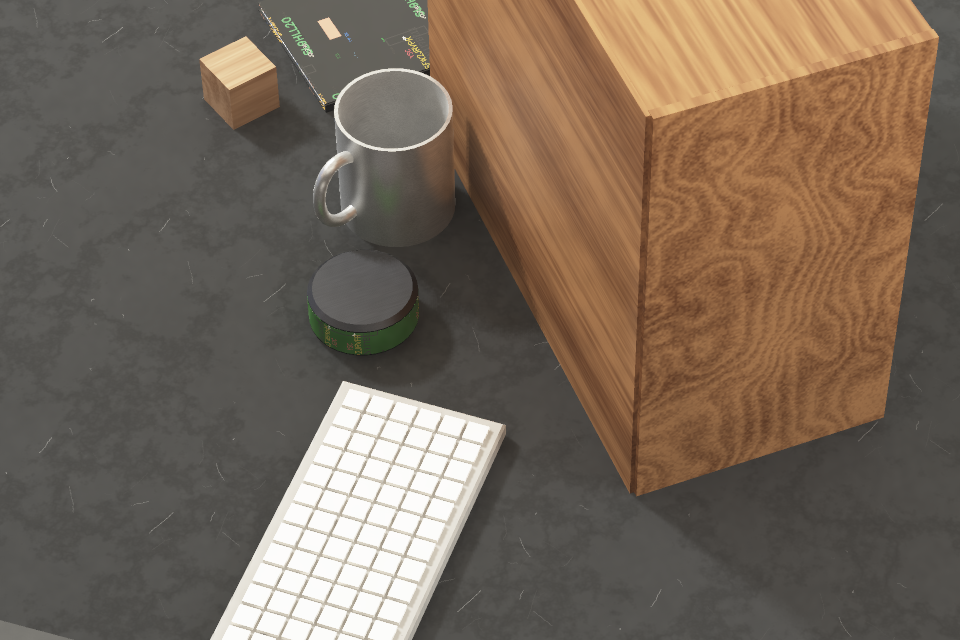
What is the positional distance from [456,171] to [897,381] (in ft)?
1.322

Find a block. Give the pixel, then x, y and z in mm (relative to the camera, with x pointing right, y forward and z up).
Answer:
(239, 82), at (-195, 2314, 192)

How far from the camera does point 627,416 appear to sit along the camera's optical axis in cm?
203.4

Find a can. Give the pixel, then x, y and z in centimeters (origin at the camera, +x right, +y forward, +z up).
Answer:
[363,302], at (-8.8, 216.7, 1.3)

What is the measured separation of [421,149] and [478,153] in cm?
6.1

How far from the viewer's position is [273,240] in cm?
225.9

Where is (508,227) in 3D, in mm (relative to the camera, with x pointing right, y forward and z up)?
(22, 2200, 71)

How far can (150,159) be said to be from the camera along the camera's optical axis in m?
2.321

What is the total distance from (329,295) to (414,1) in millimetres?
365

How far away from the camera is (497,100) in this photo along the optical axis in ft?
6.970

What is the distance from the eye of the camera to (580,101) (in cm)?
192.3

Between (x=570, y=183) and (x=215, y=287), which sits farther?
(x=215, y=287)

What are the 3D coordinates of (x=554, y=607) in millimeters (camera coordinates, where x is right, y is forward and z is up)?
(53, 2020, -203)

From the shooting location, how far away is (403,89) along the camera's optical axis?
88.40 inches

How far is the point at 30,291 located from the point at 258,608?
37.1 centimetres

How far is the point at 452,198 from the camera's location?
2259 millimetres

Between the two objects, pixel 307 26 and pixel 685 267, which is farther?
pixel 307 26

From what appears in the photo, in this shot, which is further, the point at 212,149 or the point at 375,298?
the point at 212,149

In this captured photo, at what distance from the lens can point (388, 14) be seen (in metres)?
2.419
